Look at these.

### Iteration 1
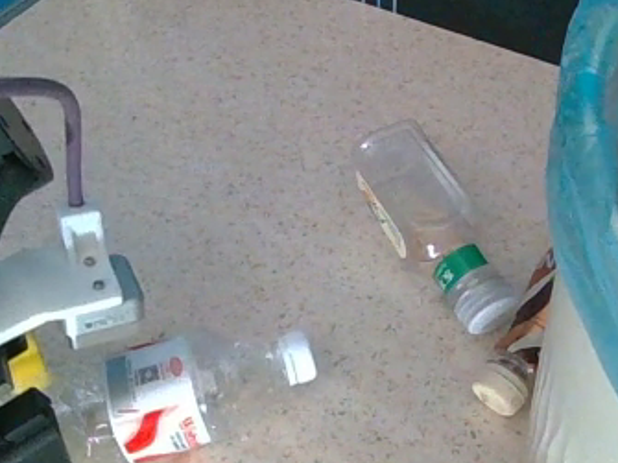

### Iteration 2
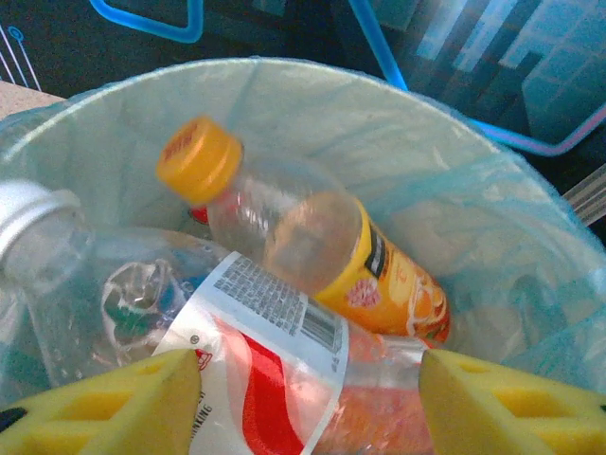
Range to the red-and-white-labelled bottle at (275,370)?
From the lens, the red-and-white-labelled bottle at (275,370) is about 11.7 cm away.
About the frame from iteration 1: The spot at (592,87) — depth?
The spot at (592,87) has a depth from the camera of 19.4 cm.
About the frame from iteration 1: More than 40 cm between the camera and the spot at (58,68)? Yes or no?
yes
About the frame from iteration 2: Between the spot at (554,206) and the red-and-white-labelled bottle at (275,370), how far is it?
Between the red-and-white-labelled bottle at (275,370) and the spot at (554,206), the distance is 15.3 cm.
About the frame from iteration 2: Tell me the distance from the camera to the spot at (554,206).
The spot at (554,206) has a depth from the camera of 17.7 cm.
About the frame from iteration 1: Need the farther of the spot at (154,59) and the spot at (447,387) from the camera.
Of the two, the spot at (154,59) and the spot at (447,387), the farther is the spot at (154,59).
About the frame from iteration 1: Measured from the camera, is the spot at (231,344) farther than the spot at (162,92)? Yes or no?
no
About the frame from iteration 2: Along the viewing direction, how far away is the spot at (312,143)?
From the lens, the spot at (312,143) is about 24.6 cm away.
